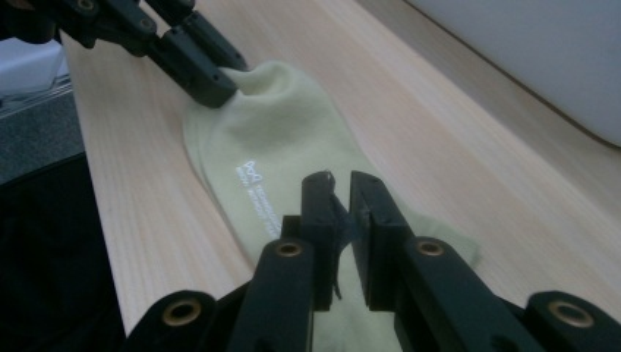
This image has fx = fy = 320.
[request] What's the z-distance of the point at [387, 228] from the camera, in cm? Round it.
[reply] 7 cm.
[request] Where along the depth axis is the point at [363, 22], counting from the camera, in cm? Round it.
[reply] 24 cm.
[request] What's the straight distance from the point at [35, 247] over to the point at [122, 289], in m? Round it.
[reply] 0.15 m.
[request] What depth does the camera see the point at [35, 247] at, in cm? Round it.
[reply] 24 cm.
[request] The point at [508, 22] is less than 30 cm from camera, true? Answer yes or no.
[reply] Yes.
